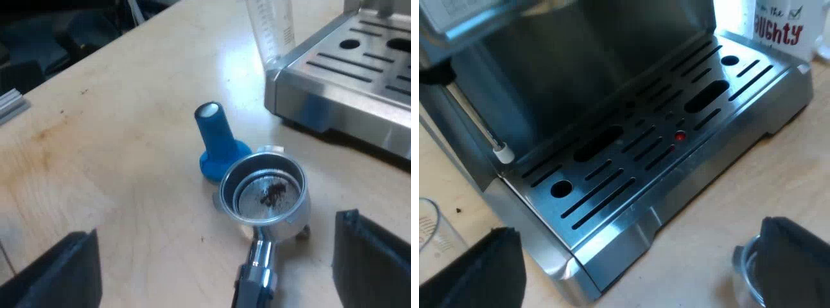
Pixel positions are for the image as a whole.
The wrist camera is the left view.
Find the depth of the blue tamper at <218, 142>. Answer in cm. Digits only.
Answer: 32.2
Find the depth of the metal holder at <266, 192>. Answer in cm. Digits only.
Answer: 27.4
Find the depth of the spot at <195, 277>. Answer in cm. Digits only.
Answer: 29.9
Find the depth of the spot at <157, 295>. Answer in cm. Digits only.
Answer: 29.7
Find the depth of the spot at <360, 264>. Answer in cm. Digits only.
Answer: 9.4
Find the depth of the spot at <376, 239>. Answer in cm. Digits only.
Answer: 8.9
